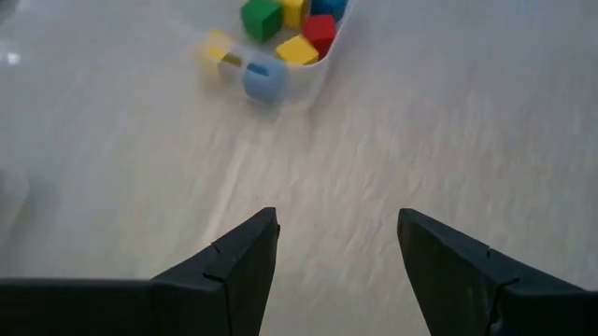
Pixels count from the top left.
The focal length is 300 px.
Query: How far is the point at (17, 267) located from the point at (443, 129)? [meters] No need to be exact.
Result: ~0.38 meters
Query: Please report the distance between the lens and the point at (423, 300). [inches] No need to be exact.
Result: ~3 inches
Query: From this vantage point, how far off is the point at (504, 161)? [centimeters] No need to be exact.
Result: ~29 centimeters
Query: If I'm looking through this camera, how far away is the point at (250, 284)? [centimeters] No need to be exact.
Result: ~8 centimeters
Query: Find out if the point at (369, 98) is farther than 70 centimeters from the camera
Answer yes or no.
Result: no
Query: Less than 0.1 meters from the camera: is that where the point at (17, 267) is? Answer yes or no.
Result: no
